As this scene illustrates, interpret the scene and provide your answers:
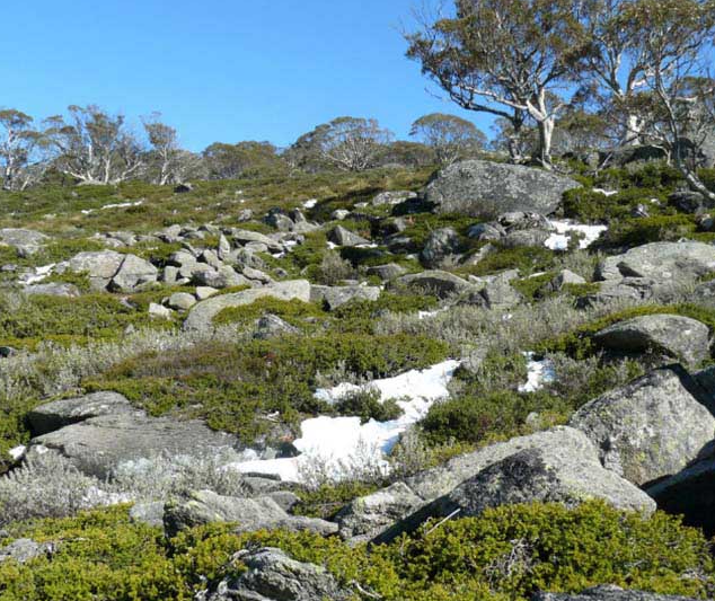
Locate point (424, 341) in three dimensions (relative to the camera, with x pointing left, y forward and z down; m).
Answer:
(-1.06, 9.64, 0.64)

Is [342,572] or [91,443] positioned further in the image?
[91,443]

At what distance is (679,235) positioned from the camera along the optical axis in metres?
17.5

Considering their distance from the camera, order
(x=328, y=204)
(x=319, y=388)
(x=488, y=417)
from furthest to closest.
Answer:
1. (x=328, y=204)
2. (x=319, y=388)
3. (x=488, y=417)

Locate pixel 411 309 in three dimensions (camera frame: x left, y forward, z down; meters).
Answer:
(-1.13, 12.87, 0.19)

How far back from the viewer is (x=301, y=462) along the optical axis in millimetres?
6416

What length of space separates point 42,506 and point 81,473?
79 cm

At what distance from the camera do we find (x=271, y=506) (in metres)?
4.77

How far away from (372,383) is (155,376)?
3.14m

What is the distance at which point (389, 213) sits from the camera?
26.2m

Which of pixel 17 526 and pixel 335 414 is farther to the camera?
pixel 335 414

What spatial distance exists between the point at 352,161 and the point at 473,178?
1266 inches

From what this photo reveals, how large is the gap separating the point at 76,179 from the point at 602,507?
2978 inches

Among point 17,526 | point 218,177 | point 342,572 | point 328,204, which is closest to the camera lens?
point 342,572

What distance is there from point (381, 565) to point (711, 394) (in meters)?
4.18

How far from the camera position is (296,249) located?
21908 millimetres

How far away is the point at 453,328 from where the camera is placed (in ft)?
35.0

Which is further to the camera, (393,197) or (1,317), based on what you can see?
(393,197)

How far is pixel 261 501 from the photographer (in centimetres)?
492

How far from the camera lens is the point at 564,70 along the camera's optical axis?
29.8 meters

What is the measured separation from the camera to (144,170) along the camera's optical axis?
72946 millimetres

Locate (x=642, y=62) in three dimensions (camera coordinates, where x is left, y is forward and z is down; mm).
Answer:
(-9462, 20340, -7905)

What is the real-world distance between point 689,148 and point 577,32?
338 inches
